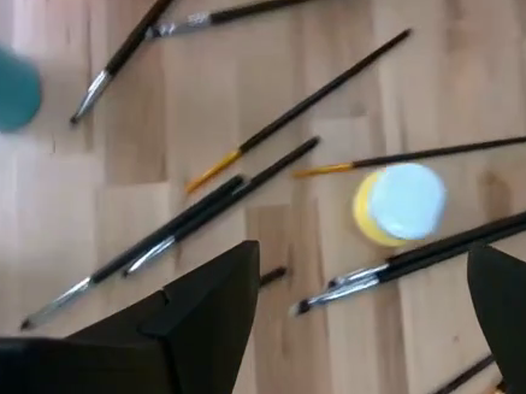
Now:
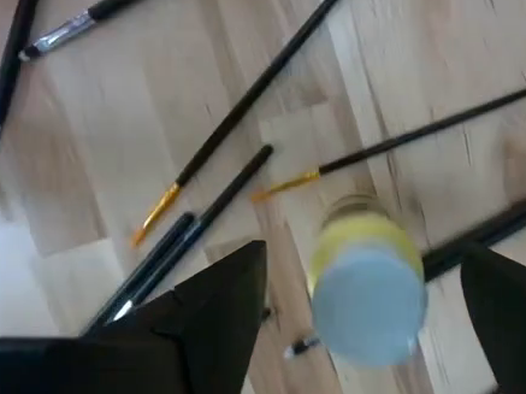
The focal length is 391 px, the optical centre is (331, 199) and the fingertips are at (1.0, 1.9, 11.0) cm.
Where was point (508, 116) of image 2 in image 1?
[495, 156]
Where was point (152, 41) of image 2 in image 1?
[247, 47]
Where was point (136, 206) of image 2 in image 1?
[198, 161]
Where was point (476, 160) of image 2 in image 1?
[467, 183]
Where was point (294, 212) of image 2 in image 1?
[324, 192]
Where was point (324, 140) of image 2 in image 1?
[358, 143]
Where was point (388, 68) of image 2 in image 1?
[415, 102]
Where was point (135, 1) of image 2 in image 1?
[242, 17]
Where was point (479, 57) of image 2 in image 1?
[480, 110]
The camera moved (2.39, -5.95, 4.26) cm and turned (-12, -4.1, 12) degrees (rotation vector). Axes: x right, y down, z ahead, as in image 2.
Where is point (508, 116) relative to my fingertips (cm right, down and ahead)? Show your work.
Match in image 1: (495, 156)
Lens distortion: small
Without the rotation = (495, 156) rotated by (12, 4.1, -12) degrees = (517, 27)
Disparity in y = 27 − 116 = -89 px
Pixels from centre = 27 − 199 = -172 px
Depth = (focal length × move down − pixels from centre × move ahead) / disparity = (391 × (-5.95) − (-172) × 4.26) / (-89) = (-2326.45 − (-732.72)) / (-89) = -1593.73 / (-89) = 17.9 cm
Right of the camera = (x − centre x) × depth / focal length = (508 − 331) × 17.9 / 391 = 8.1 cm
Down from the camera = (y − centre y) × depth / focal length = (116 − 199) × 17.9 / 391 = -3.8 cm
From the fingertips = (right, down, depth) − fingertips = (8.1, -3.8, 17.9) − (1.0, 1.9, 11.0) = (7.1, -5.7, 6.9) cm
Between the fingers? no
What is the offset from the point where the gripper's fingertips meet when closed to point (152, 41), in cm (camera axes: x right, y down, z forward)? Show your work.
Match in image 1: (247, 47)
Lens distortion: small
Without the rotation = (247, 47) rotated by (12, 4.1, -12) degrees = (227, -32)
Disparity in x = 227 − 152 = 75 px
Pixels from centre = 227 − 331 = -104 px
Depth = (focal length × move right − pixels from centre × move ahead) / disparity = (391 × 2.39 − (-104) × 4.26) / 75 = (934.49 − (-443.04)) / 75 = 1377.53 / 75 = 18.4 cm
Right of the camera = (x − centre x) × depth / focal length = (152 − 331) × 18.4 / 391 = -8.4 cm
Down from the camera = (y − centre y) × depth / focal length = (41 − 199) × 18.4 / 391 = -7.4 cm
From the fingertips = (right, down, depth) − fingertips = (-8.4, -7.4, 18.4) − (1.0, 1.9, 11.0) = (-9.4, -9.3, 7.4) cm
Between the fingers? no
